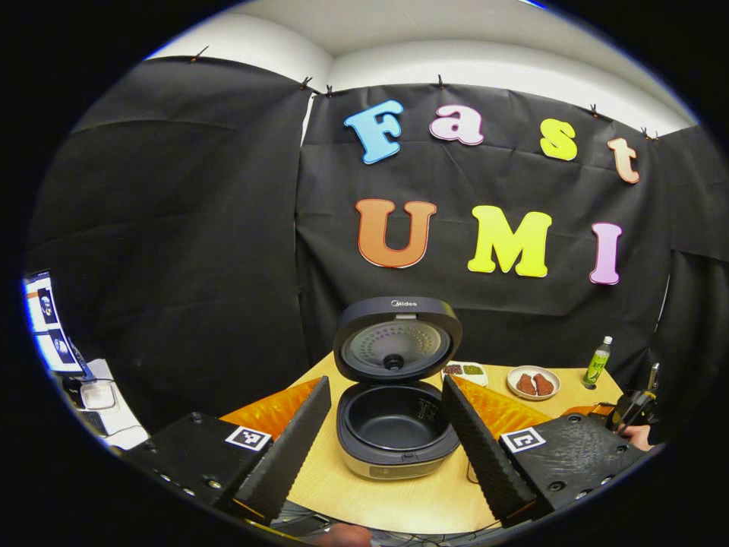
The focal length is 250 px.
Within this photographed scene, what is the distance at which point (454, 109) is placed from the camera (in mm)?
727

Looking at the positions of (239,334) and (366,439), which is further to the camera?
(239,334)

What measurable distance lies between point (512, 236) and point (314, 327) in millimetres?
943

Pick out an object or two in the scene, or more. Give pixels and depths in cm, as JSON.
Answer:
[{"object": "rice cooker", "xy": [393, 425], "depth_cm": 41.3}]

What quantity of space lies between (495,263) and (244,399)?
1.179m

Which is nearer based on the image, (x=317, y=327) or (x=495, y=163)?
(x=495, y=163)

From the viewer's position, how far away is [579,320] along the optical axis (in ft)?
2.199

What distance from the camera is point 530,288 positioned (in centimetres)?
75.6

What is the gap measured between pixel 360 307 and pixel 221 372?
29.57 inches

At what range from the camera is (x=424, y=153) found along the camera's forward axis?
0.823m

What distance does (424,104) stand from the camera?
2.522ft

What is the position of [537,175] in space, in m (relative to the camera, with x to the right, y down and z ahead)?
(0.640, -0.437, 0.678)

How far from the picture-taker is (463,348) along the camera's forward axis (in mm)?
859

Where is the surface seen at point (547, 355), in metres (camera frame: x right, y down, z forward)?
(0.750, 0.391, 0.741)

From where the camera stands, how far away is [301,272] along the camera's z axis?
103.4 centimetres

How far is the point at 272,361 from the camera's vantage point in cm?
93.1

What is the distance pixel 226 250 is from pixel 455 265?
0.826m
